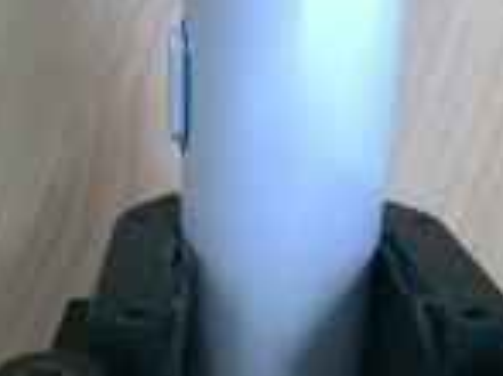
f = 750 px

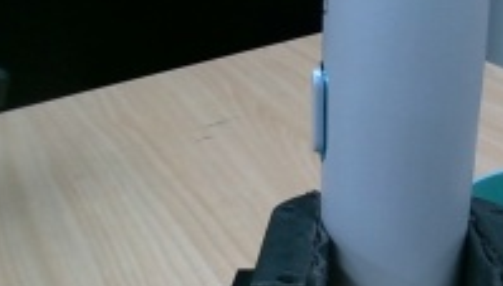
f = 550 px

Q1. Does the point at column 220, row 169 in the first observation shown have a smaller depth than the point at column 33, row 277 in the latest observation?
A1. Yes.

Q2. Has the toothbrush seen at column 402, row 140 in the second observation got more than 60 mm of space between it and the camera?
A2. Yes.

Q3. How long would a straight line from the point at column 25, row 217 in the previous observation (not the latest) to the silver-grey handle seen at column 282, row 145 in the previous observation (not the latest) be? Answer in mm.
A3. 75 mm.

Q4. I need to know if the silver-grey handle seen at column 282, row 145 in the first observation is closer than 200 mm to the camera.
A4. Yes.

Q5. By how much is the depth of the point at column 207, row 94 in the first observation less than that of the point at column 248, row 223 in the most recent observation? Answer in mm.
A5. 273 mm.

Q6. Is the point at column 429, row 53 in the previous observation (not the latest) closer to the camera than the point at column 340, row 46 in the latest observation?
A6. No.

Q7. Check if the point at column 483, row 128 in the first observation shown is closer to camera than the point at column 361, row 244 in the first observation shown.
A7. No.

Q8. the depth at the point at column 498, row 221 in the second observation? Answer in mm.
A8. 86 mm.

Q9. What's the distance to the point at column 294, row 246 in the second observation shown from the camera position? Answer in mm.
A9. 81 mm.

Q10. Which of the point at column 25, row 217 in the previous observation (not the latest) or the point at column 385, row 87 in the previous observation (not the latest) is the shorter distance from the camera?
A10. The point at column 385, row 87 in the previous observation (not the latest).

